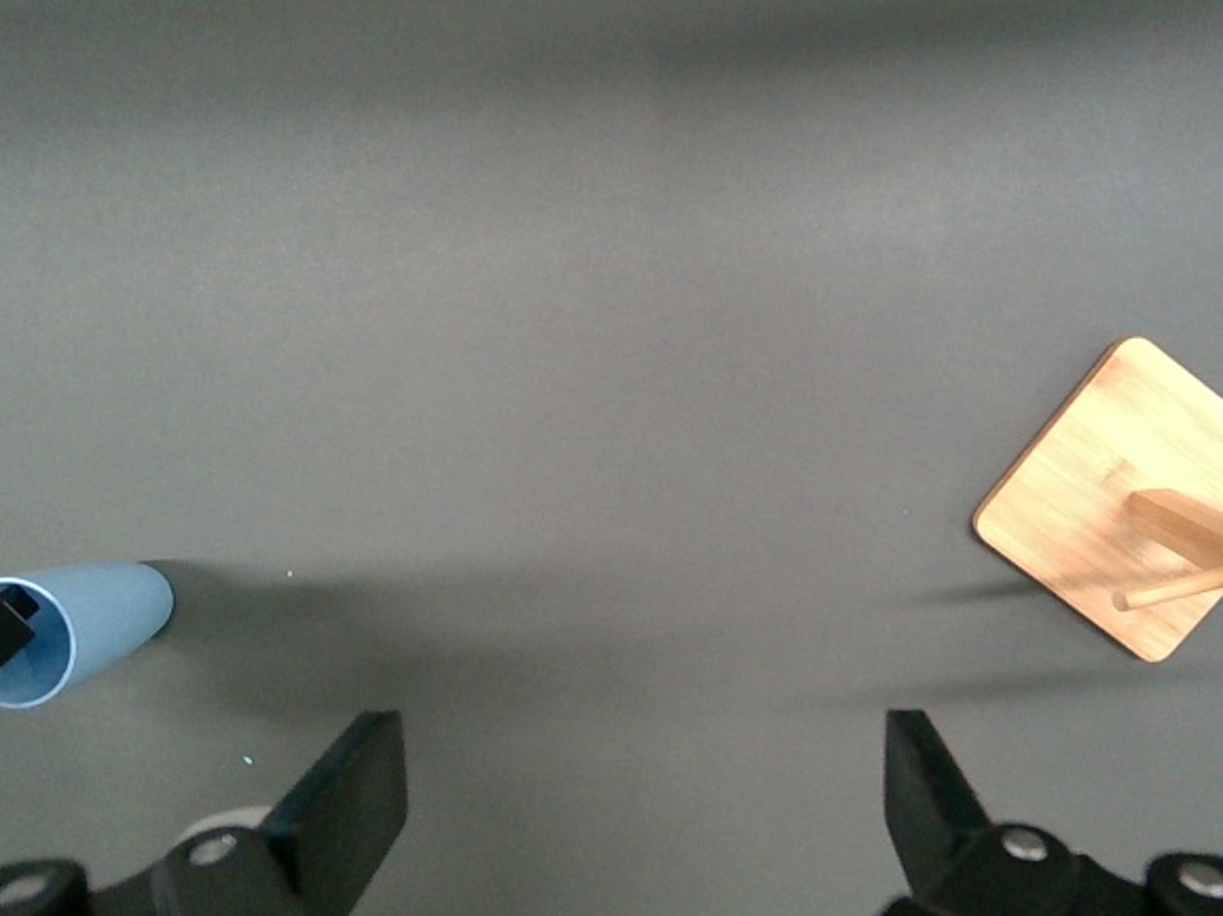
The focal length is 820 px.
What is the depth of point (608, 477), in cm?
55.6
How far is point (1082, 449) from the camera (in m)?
0.52
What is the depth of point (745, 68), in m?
0.51
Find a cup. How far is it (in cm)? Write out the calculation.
Location: (87, 631)
Edges: (78, 568), (90, 677)
Apparent size = sqrt((90 - 78)**2 + (677 - 568)**2) = 110 px
True size ~ 7.0 cm
Distance from the camera = focal length * true size / apparent size = 820 * 7.0 / 110 = 52.2 cm
